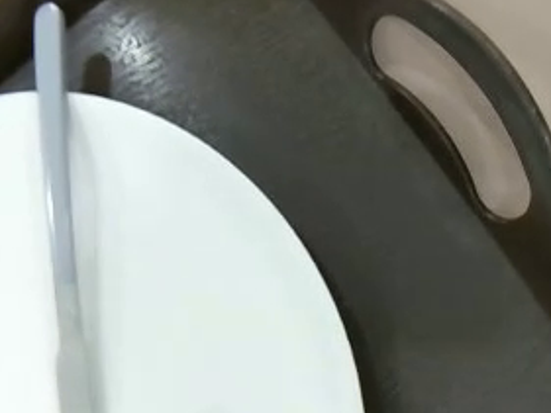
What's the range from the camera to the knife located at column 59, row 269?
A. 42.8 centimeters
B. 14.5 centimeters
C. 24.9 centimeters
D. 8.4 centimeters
C.
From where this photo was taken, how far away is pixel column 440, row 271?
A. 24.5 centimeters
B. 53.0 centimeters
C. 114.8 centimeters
A.
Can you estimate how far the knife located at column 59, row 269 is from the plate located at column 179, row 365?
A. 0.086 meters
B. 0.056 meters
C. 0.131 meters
B.
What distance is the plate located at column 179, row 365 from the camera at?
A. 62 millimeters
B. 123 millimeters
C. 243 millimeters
C.
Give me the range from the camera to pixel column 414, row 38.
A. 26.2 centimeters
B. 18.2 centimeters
A.
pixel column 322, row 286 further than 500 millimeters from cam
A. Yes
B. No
B.
